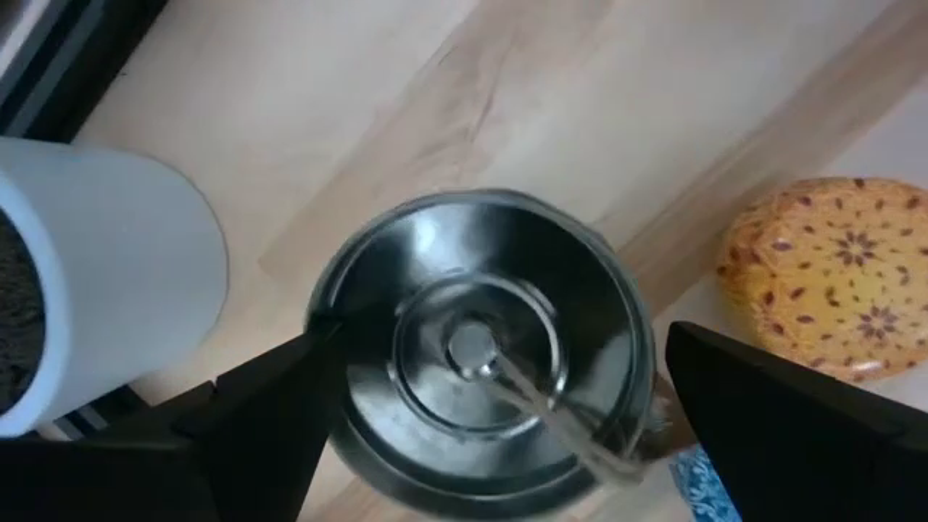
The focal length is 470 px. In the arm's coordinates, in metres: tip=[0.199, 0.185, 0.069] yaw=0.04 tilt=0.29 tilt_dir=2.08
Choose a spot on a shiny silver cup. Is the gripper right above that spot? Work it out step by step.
Shiny silver cup: at (480, 348)
Where the gripper would land: (510, 348)
Error right in the picture ≈ -0.005 m
Error up in the picture ≈ 0.003 m
Picture right, in the arm's axes = (cos(yaw), sin(yaw)) = (cos(0.04), sin(0.04)) = (0.999, 0.040)
Picture up, in the arm's axes = (-sin(yaw), cos(yaw)) = (-0.040, 0.999)
Move = error right · picture right + error up · picture up = -0.005 · (0.999, 0.040) + 0.003 · (-0.040, 0.999) = (-0.005, 0.003) m
Goal = tip + move = (0.199, 0.185) + (-0.005, 0.003) = (0.194, 0.188) m
Distance to move = √((-0.005)² + 0.003²) = 0.006 m
Lined up (within 0.02 m)? 0.006 < 0.02, so yes
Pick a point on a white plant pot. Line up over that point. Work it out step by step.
White plant pot: at (102, 290)
Where the gripper would land: (510, 348)
Error right in the picture ≈ -0.117 m
Error up in the picture ≈ 0.010 m
Picture right, in the arm's axes = (cos(yaw), sin(yaw)) = (cos(0.04), sin(0.04)) = (0.999, 0.040)
Picture up, in the arm's axes = (-sin(yaw), cos(yaw)) = (-0.040, 0.999)
Move = error right · picture right + error up · picture up = -0.117 · (0.999, 0.040) + 0.010 · (-0.040, 0.999) = (-0.117, 0.005) m
Goal = tip + move = (0.199, 0.185) + (-0.117, 0.005) = (0.082, 0.190) m
Distance to move = √((-0.117)² + 0.005²) = 0.117 m
Lined up to begin with (within 0.02 m)? 0.117 ≥ 0.02, so no
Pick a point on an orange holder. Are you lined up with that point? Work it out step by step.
Orange holder: at (834, 277)
Where the gripper would land: (510, 348)
Error right in the picture ≈ 0.091 m
Error up in the picture ≈ 0.013 m
Picture right, in the arm's axes = (cos(yaw), sin(yaw)) = (cos(0.04), sin(0.04)) = (0.999, 0.040)
Picture up, in the arm's axes = (-sin(yaw), cos(yaw)) = (-0.040, 0.999)
Move = error right · picture right + error up · picture up = 0.091 · (0.999, 0.040) + 0.013 · (-0.040, 0.999) = (0.090, 0.017) m
Goal = tip + move = (0.199, 0.185) + (0.090, 0.017) = (0.289, 0.202) m
Distance to move = √(0.090² + 0.017²) = 0.092 m
Lined up (within 0.02 m)? 0.092 ≥ 0.02, so no
